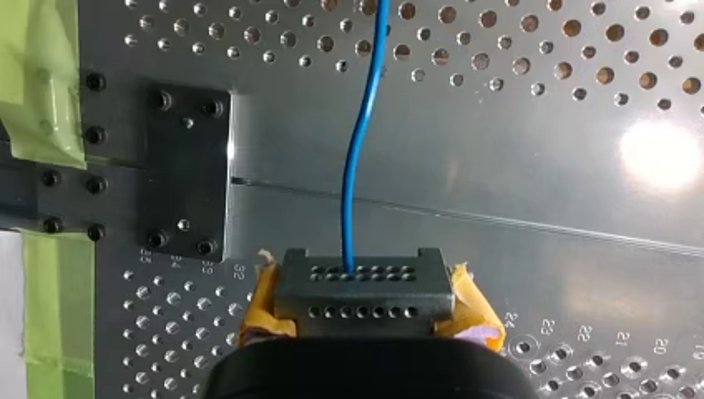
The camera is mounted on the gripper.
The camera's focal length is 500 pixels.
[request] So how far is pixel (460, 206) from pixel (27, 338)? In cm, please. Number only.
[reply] 29.8
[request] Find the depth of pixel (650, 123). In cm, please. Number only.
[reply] 24.7
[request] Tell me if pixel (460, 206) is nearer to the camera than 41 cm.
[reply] yes
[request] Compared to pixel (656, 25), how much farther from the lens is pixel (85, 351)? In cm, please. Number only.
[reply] 9.5
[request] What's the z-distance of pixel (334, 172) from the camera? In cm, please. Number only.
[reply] 27.7
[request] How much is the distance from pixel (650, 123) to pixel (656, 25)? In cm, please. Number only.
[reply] 4.6
